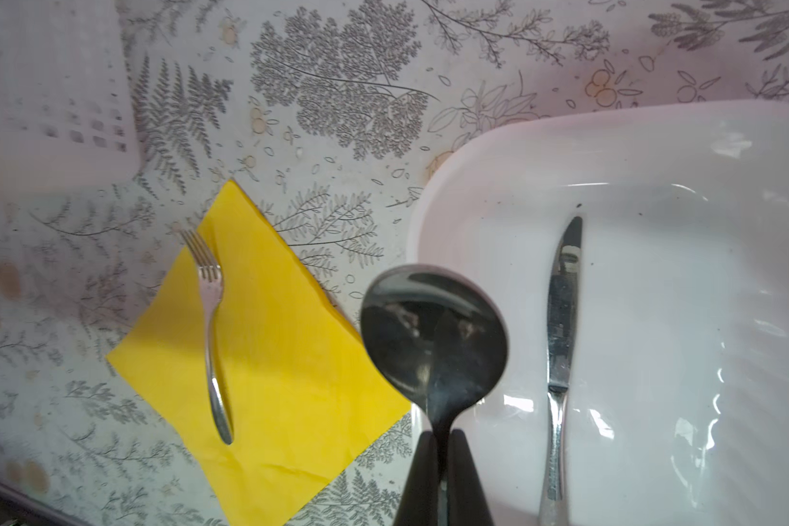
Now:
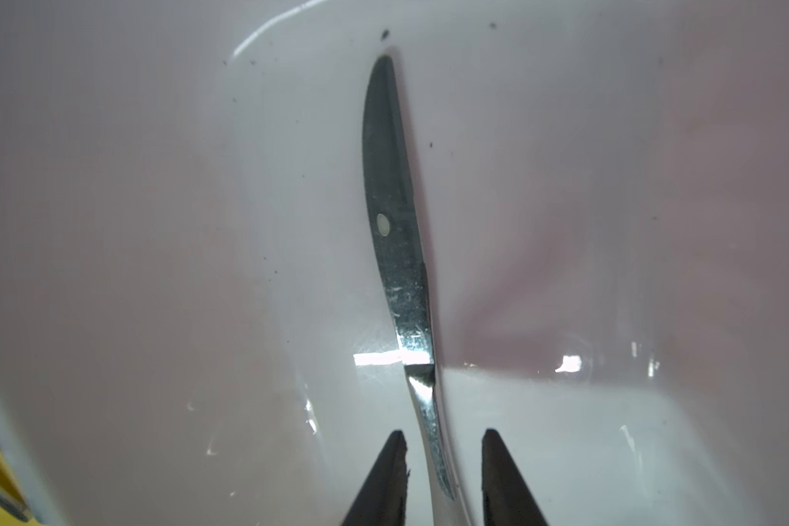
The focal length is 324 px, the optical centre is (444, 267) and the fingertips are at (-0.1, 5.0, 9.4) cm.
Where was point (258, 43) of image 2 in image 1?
[506, 195]
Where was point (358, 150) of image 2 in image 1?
[550, 260]
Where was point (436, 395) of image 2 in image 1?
[562, 416]
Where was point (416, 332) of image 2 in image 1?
[560, 366]
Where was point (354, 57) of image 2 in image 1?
[557, 213]
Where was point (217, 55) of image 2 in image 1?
[482, 196]
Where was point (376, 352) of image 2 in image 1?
[523, 398]
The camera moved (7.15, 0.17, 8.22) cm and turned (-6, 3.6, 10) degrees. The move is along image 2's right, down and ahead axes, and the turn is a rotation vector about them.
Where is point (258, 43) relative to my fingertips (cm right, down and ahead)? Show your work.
Same point in image 1: (506, 195)
Lens distortion: small
With the camera's turn undone = (506, 195) rotated by (6, -3.6, -10) degrees = (470, 151)
Disparity in x = 470 - 258 = 212 px
Pixels from centre = 470 - 444 = 26 px
Depth = (focal length · move right - pixels from centre · move ahead) / disparity = (324 · 7.15 - 26 · 8.22) / 212 = (2316.6 - 213.72) / 212 = 2102.88 / 212 = 9.9 cm
Right of the camera ≈ -5.7 cm
Down from the camera ≈ -6.5 cm
From the fingertips = (right, down, depth) - fingertips = (-5.7, -6.5, 9.9) - (-0.1, 5.0, 9.4) = (-5.6, -11.5, 0.5) cm
Is that point where the fingertips would close? no
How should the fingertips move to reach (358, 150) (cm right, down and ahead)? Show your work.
Same point in image 1: (550, 260)
Lens distortion: small
With the camera's turn undone = (550, 260) rotated by (6, -3.6, -10) degrees = (523, 210)
Disparity in x = 523 - 358 = 165 px
Pixels from centre = 523 - 444 = 79 px
Depth = (focal length · move right - pixels from centre · move ahead) / disparity = (324 · 7.15 - 79 · 8.22) / 165 = (2316.6 - 649.38) / 165 = 1667.22 / 165 = 10.1 cm
Right of the camera ≈ -2.7 cm
Down from the camera ≈ -3.4 cm
From the fingertips = (right, down, depth) - fingertips = (-2.7, -3.4, 10.1) - (-0.1, 5.0, 9.4) = (-2.6, -8.4, 0.7) cm
Is that point where the fingertips would close? no
